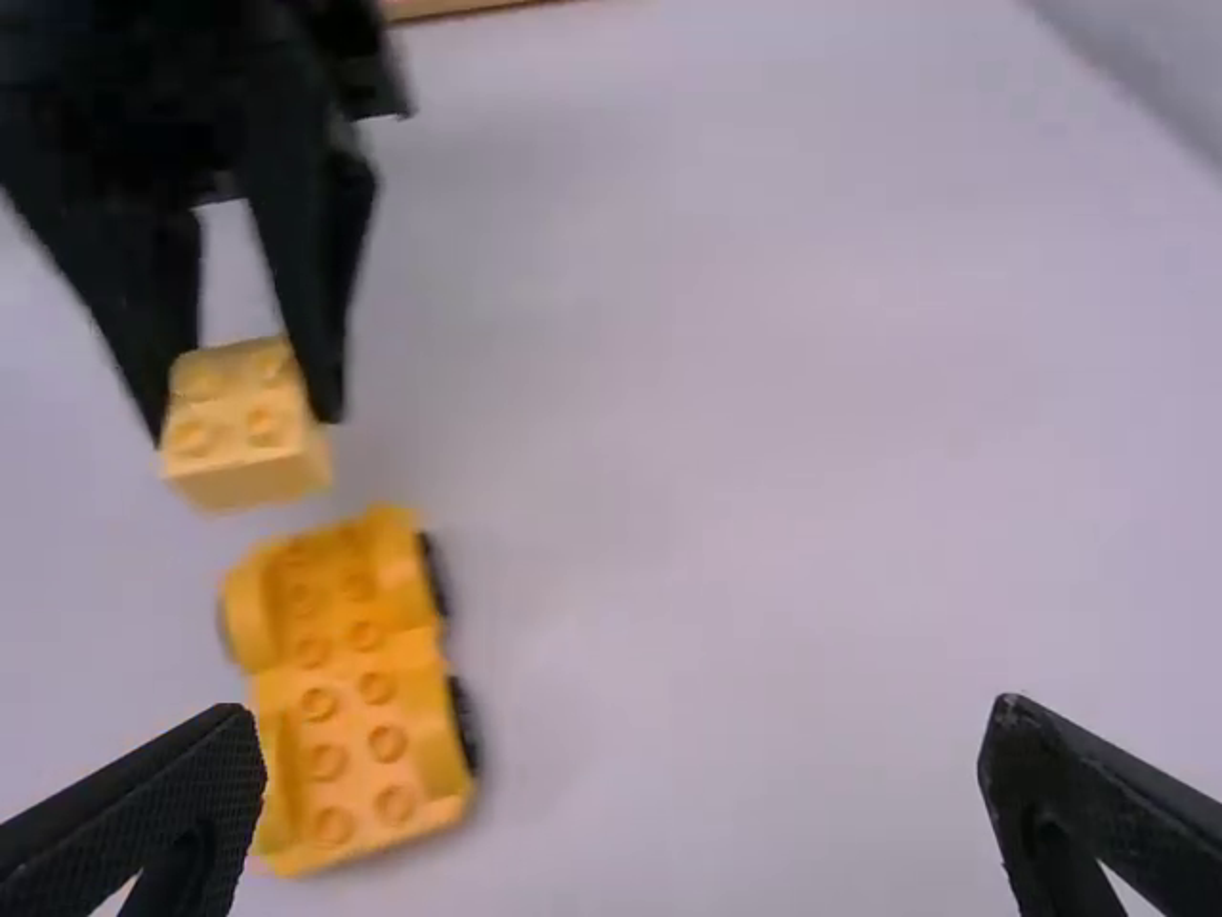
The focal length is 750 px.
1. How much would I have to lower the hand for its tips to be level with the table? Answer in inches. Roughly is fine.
5 inches
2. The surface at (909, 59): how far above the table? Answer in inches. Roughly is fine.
0 inches
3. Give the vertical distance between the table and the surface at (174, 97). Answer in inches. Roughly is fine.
5 inches
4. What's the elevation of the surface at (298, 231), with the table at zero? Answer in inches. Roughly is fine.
5 inches
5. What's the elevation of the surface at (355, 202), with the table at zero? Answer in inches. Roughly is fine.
4 inches
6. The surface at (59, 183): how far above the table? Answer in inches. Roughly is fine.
5 inches
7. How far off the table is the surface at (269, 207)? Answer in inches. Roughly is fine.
5 inches
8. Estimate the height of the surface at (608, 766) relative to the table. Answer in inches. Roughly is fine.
0 inches
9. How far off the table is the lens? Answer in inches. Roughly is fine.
9 inches
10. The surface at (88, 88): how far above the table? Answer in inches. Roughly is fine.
5 inches
